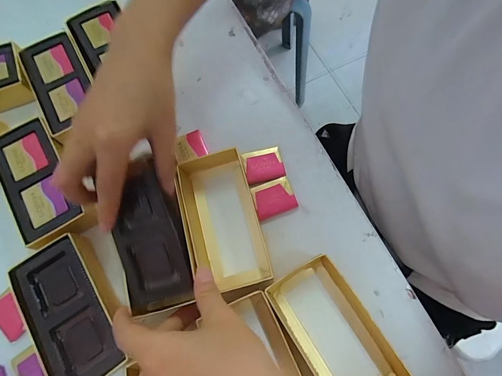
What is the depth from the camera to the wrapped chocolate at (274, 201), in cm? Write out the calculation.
Opposite edges: (254, 206), (293, 191)
Real span parallel to the image plane ~ 3.8 cm
Apparent span = sqrt((293 - 254)**2 + (206 - 191)**2) = 42 px
Focal length ~ 310 px
Depth = focal length * real span / apparent span = 310 * 3.8 / 42 = 28.0 cm
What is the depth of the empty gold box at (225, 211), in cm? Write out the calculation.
Opposite edges: (203, 156), (241, 288)
Real span parallel to the image plane ~ 11.9 cm
Apparent span = sqrt((241 - 203)**2 + (288 - 156)**2) = 137 px
Depth = focal length * real span / apparent span = 310 * 11.9 / 137 = 26.9 cm
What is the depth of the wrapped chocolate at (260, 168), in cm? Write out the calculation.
Opposite edges: (245, 172), (283, 163)
Real span parallel to the image plane ~ 3.8 cm
Apparent span = sqrt((283 - 245)**2 + (172 - 163)**2) = 39 px
Depth = focal length * real span / apparent span = 310 * 3.8 / 39 = 30.2 cm
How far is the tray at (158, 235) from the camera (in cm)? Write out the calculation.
Opposite edges: (131, 162), (168, 308)
Real span parallel to the image plane ~ 11.9 cm
Apparent span = sqrt((168 - 131)**2 + (308 - 162)**2) = 151 px
Depth = focal length * real span / apparent span = 310 * 11.9 / 151 = 24.4 cm
